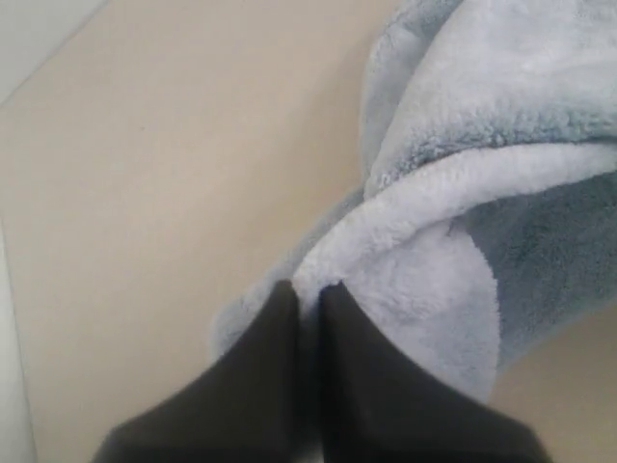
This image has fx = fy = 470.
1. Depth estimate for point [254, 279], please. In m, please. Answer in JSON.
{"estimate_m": 0.372}
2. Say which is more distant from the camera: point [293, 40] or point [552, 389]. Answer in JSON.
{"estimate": "point [293, 40]"}
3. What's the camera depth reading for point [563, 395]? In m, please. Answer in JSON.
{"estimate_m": 0.251}
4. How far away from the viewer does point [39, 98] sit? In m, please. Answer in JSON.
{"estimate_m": 0.571}
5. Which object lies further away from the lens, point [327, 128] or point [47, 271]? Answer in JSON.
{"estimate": "point [47, 271]"}
